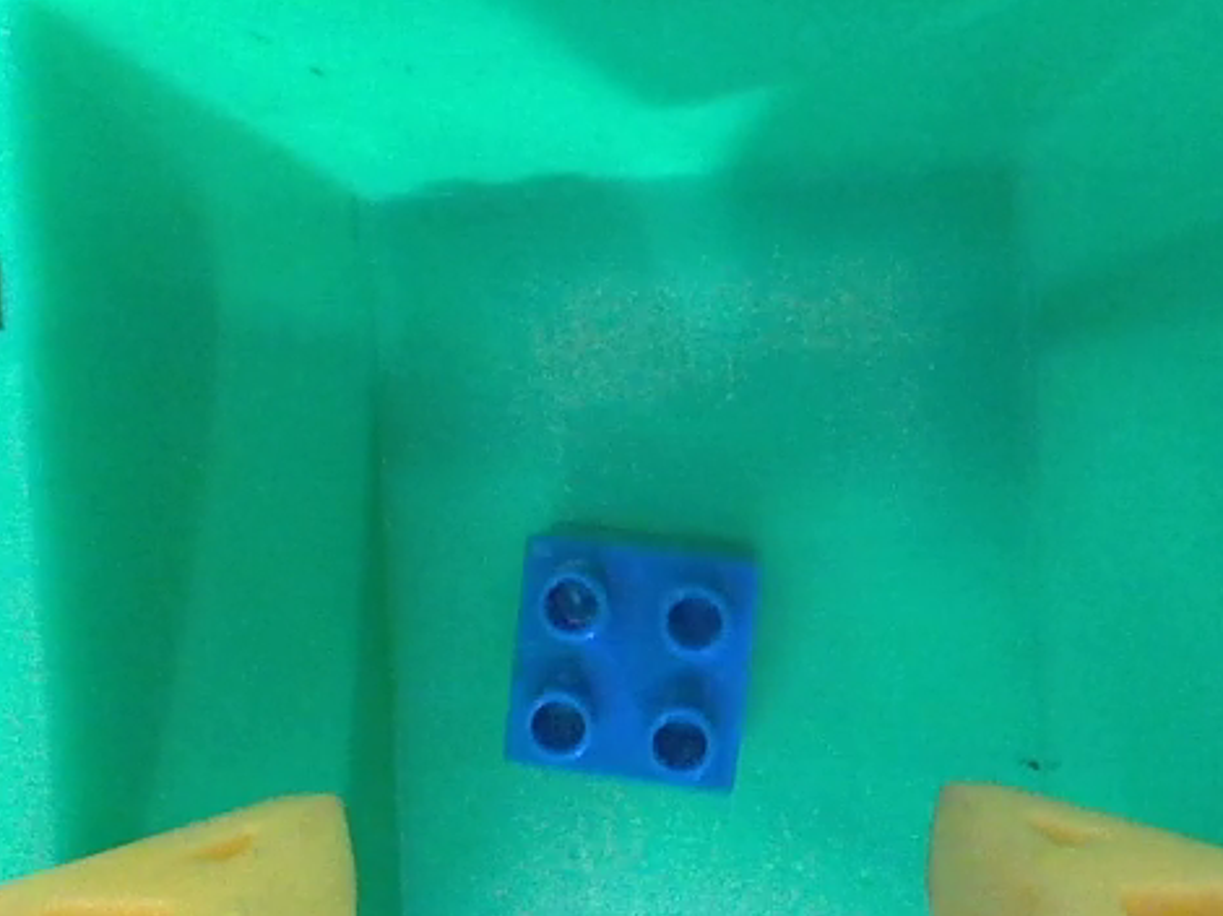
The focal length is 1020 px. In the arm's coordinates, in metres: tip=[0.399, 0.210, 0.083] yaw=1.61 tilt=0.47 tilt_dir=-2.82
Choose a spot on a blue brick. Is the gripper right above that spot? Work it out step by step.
Blue brick: pixel (636, 628)
Where the gripper would land: (683, 731)
Error right in the picture ≈ -0.006 m
Error up in the picture ≈ 0.013 m
Picture right, in the arm's axes = (cos(yaw), sin(yaw)) = (cos(1.61), sin(1.61)) = (-0.039, 0.999)
Picture up, in the arm's axes = (-sin(yaw), cos(yaw)) = (-0.999, -0.039)
Move = error right × picture right + error up × picture up = -0.006 × (-0.039, 0.999) + 0.013 × (-0.999, -0.039) = (-0.013, -0.007) m
Target = tip + move = (0.399, 0.210) + (-0.013, -0.007) = (0.386, 0.203) m
Distance to move = √((-0.013)² + (-0.007)²) = 0.015 m
Lined up (within 0.02 m)? 0.015 < 0.02, so yes
